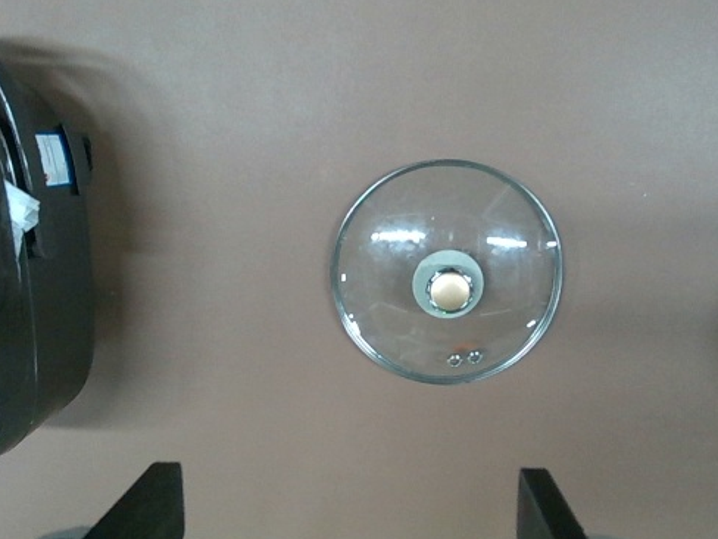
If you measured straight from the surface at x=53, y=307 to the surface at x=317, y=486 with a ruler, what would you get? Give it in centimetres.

Approximately 34.5 centimeters.

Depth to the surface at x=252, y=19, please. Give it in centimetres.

Approximately 56.0 centimeters.

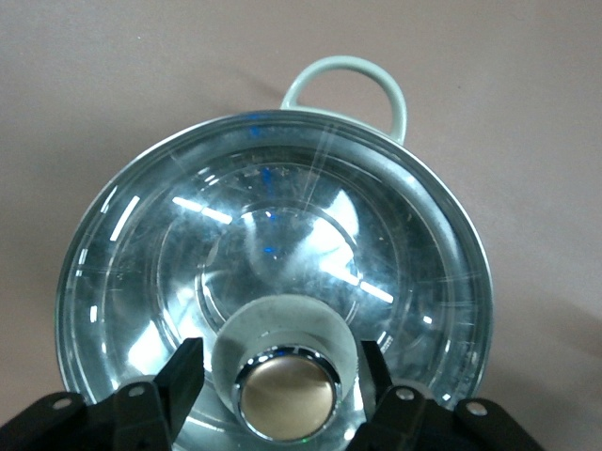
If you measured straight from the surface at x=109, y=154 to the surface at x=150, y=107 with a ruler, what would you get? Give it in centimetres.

Approximately 5.2 centimeters.

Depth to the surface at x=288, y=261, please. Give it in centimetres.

Approximately 29.5 centimeters.

